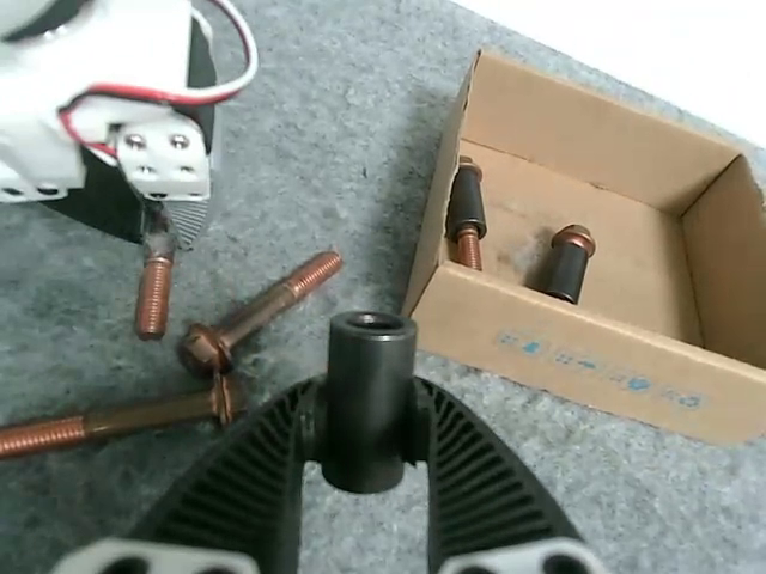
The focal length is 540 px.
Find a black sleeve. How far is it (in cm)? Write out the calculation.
Location: (368, 383)
Opposite edges: (327, 400), (410, 404)
Apparent size = √((410 − 327)² + (404 − 400)²) = 83 px
Real size ≈ 1.8 cm
Depth = focal length × real size / apparent size = 540 × 1.8 / 83 = 11.7 cm
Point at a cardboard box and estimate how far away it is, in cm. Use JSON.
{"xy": [575, 347], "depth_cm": 19.3}
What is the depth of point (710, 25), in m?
0.363
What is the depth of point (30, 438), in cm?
15.5
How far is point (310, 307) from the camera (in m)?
0.213
